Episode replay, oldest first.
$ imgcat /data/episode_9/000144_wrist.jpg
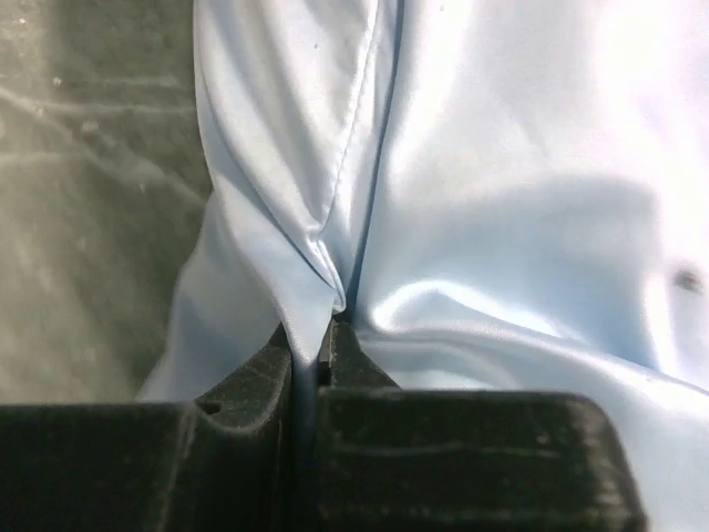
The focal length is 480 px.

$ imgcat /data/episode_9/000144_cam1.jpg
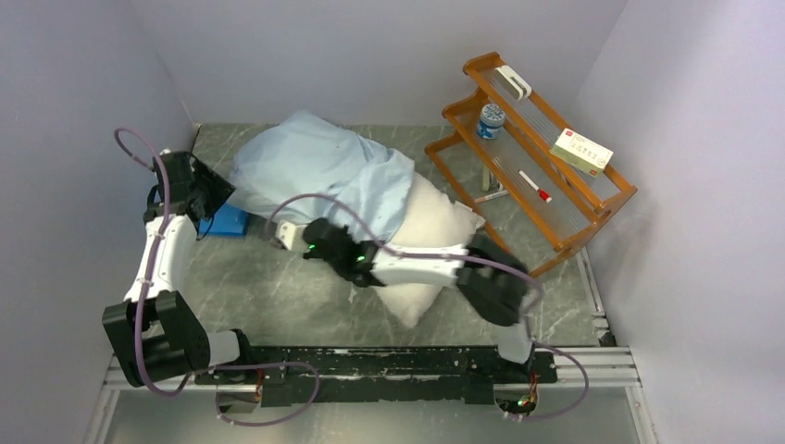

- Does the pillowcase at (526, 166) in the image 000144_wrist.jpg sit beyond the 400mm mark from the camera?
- no
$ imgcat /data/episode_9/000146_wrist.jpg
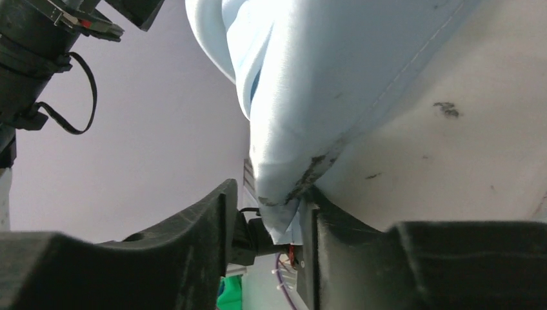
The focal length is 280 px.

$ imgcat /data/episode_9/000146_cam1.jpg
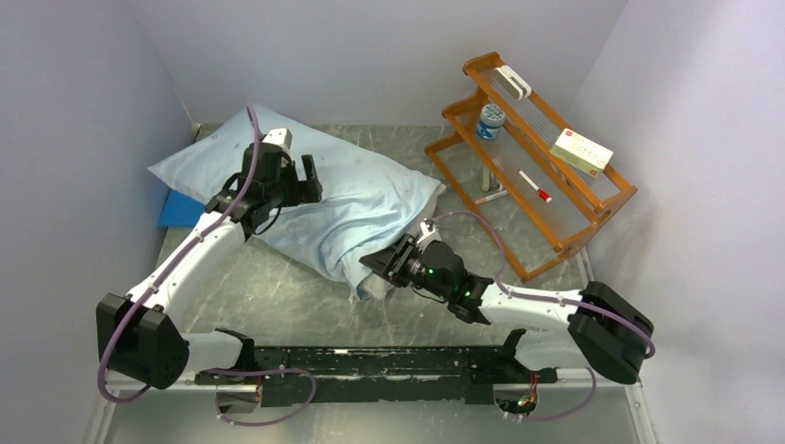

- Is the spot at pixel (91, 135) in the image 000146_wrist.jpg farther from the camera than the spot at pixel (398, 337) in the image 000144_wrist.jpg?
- yes
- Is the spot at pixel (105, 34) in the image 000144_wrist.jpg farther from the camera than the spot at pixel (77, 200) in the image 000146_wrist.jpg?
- no
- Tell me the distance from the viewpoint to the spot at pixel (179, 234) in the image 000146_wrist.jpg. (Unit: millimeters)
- 76mm
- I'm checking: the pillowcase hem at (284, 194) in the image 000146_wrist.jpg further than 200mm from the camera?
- no
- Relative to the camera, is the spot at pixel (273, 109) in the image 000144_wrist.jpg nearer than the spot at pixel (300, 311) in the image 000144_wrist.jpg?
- no
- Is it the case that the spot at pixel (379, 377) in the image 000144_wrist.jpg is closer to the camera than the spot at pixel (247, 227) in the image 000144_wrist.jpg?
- yes
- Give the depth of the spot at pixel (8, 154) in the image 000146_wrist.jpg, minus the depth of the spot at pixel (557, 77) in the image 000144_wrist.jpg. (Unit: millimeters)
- 78mm
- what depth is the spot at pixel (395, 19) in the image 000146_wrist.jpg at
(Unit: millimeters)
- 78mm
